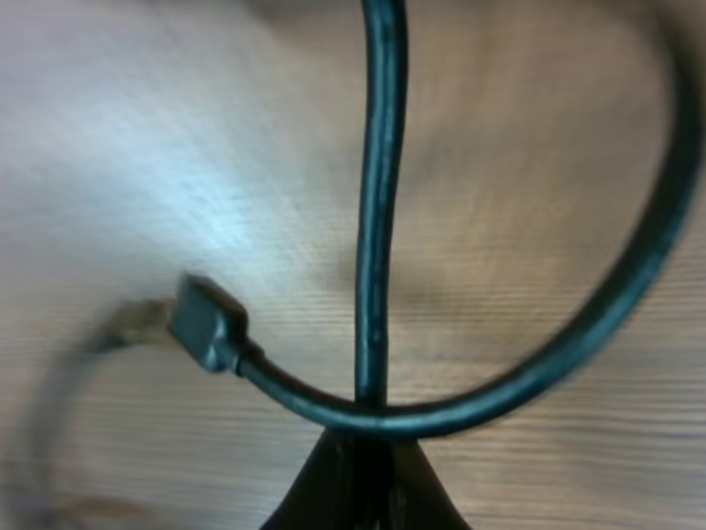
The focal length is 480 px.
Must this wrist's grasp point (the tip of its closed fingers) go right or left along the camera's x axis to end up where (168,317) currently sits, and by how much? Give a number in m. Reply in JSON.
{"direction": "left", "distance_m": 0.069}

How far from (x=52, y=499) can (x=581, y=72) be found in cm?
25.1

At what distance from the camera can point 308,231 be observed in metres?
0.154

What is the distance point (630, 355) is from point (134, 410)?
0.560ft

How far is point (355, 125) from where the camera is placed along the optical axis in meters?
0.147

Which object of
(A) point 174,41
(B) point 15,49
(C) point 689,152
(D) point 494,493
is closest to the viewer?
(C) point 689,152

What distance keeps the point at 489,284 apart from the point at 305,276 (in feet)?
0.190

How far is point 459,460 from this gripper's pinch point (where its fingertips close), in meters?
0.062

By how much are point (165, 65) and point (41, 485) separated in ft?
0.582

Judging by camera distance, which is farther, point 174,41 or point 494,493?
point 174,41

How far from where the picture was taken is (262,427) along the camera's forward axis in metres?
0.166

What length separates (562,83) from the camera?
0.126m

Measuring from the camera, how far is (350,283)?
151mm

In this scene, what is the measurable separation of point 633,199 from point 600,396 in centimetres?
5.5

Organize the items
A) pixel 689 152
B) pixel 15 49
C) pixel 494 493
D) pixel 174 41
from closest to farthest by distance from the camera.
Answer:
pixel 689 152, pixel 494 493, pixel 174 41, pixel 15 49

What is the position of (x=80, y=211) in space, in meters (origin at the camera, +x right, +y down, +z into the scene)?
(-0.104, -0.020, 0.185)

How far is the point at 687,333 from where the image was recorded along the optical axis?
0.121 metres

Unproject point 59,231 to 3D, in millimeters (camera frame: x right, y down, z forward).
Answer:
(-114, -13, 189)

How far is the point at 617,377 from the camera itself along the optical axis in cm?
12.8

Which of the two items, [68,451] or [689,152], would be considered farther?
[68,451]

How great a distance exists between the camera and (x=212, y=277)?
0.167 meters

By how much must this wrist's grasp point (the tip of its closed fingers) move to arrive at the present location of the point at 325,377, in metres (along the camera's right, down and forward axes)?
(-0.012, 0.002, 0.061)

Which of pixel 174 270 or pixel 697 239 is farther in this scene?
pixel 174 270

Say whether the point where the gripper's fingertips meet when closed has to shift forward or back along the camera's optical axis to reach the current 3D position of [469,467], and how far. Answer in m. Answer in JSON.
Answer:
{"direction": "forward", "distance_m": 0.048}

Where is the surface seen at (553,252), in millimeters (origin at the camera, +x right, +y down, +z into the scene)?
(56, -3, 131)

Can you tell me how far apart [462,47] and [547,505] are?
0.441 ft

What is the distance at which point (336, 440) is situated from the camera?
8.0cm
